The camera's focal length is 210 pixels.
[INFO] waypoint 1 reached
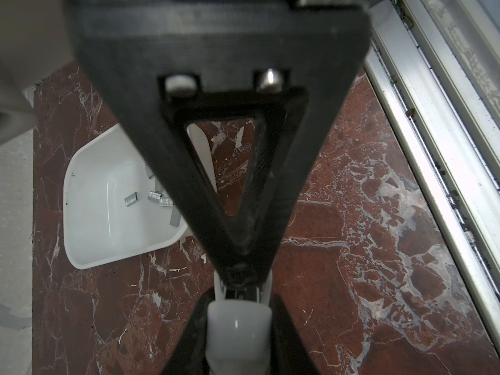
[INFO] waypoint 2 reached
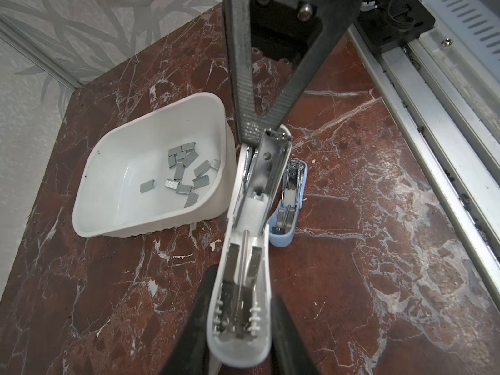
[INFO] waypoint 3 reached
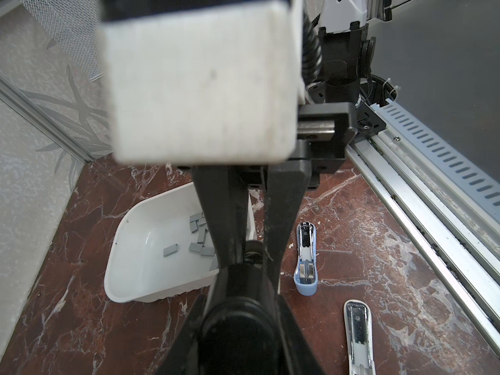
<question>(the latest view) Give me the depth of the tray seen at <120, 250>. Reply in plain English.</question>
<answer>Looking through the camera, the tray seen at <120, 250> is about 35.0 cm away.</answer>
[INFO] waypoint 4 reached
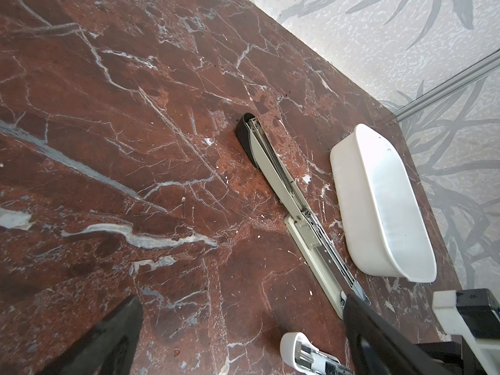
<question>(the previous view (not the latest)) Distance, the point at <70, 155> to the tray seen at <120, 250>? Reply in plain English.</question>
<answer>As the crow flies, the point at <70, 155> to the tray seen at <120, 250> is 55.5 cm.</answer>
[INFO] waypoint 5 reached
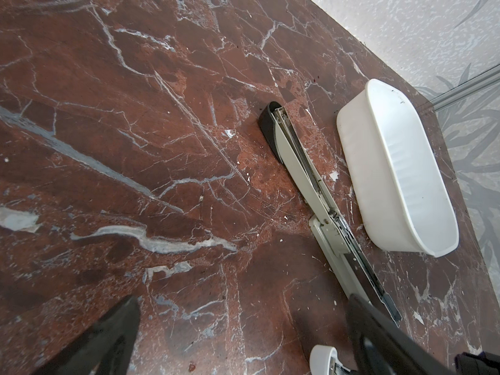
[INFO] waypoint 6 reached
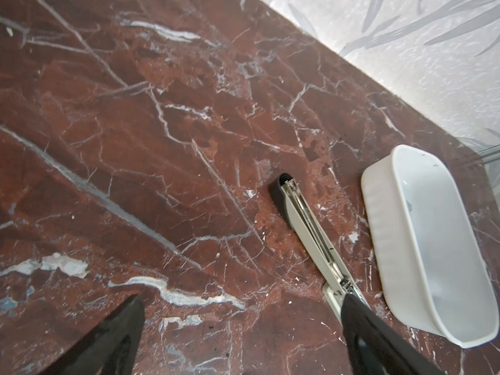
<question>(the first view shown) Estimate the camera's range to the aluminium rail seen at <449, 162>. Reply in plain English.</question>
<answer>Measured from the camera, the aluminium rail seen at <449, 162> is 18.7 cm away.</answer>
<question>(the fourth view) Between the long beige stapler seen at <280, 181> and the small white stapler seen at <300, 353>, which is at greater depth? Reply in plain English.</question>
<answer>Out of the long beige stapler seen at <280, 181> and the small white stapler seen at <300, 353>, the one further from the camera is the long beige stapler.</answer>
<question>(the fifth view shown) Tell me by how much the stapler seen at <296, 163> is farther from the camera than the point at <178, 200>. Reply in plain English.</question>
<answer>From the camera, the stapler seen at <296, 163> is more distant than the point at <178, 200> by 6.1 cm.</answer>
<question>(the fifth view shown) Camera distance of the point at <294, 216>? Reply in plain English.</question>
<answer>The point at <294, 216> has a depth from the camera of 25.2 cm.</answer>
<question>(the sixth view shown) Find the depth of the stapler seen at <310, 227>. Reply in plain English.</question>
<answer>The depth of the stapler seen at <310, 227> is 25.1 cm.</answer>
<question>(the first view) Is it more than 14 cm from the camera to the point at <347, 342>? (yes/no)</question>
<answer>Yes.</answer>
